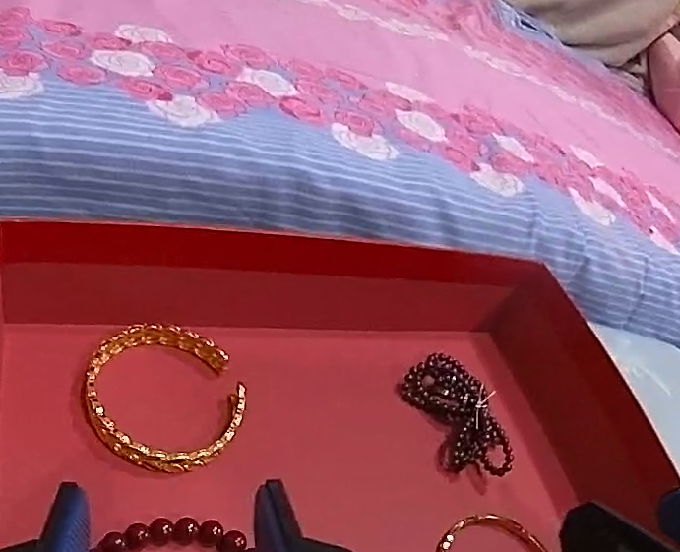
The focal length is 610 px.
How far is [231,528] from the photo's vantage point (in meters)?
0.174

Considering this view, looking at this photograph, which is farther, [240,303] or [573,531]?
[240,303]

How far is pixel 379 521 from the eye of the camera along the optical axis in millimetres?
197

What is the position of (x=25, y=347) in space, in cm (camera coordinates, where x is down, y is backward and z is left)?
(2.4, -19.1, 11.0)

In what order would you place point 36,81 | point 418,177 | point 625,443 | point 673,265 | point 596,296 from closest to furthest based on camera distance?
point 625,443, point 36,81, point 418,177, point 596,296, point 673,265

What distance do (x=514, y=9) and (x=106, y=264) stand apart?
42.62 inches

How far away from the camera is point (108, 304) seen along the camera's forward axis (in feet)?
0.680

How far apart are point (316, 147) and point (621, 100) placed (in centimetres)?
82.3

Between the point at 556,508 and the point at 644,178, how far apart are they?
17.85 inches

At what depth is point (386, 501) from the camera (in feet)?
0.672

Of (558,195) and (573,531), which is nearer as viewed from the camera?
(573,531)

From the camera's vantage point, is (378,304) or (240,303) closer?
(240,303)

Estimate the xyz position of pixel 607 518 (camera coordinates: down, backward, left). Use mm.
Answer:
(59, -140, -74)

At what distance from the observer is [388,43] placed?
536 mm

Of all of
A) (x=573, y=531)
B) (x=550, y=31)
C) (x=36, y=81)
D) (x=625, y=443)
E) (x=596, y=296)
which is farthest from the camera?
(x=550, y=31)

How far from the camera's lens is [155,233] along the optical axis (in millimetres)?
197

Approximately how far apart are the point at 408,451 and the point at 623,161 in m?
0.485

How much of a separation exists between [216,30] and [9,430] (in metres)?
0.331

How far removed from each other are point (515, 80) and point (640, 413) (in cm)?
49.5

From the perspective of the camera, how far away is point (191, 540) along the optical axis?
0.164 meters

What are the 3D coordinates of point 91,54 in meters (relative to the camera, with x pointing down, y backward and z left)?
(-0.133, -0.314, 0.136)

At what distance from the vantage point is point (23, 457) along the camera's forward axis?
0.529 ft

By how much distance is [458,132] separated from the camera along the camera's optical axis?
0.417 m
